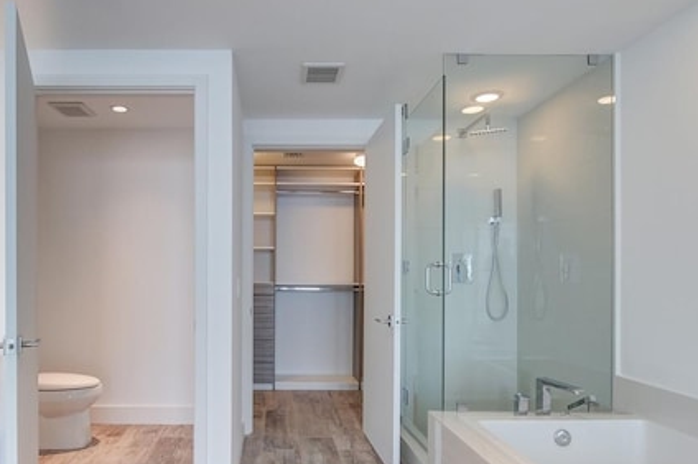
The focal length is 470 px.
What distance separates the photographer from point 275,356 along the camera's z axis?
4.76 m

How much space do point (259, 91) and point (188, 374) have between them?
2.14 m

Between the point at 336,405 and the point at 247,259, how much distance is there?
1.66 meters

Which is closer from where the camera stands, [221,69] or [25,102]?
[25,102]

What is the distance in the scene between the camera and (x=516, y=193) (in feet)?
10.5

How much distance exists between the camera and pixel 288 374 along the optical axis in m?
4.86

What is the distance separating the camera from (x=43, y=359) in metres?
3.35

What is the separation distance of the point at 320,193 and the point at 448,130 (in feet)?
7.40

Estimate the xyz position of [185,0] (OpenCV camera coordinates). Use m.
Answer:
(-0.68, -0.93, 1.96)

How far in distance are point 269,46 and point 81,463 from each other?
2.64 meters

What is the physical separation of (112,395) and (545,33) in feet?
11.9

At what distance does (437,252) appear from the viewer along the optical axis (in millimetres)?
2908

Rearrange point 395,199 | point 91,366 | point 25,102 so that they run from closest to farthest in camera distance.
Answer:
point 25,102
point 395,199
point 91,366

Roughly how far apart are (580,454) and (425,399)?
83 cm

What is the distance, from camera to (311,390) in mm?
4650

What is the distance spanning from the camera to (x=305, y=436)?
3283 millimetres

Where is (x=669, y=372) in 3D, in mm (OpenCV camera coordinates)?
(1397, 634, 2219)

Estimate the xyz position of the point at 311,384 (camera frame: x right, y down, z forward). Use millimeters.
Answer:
(-388, 1561, 4676)

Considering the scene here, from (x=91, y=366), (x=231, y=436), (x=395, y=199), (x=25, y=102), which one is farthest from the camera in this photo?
(x=91, y=366)

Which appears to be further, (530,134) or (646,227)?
(530,134)

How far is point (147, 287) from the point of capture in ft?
11.5

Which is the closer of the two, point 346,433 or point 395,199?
point 395,199

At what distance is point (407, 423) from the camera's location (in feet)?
8.96
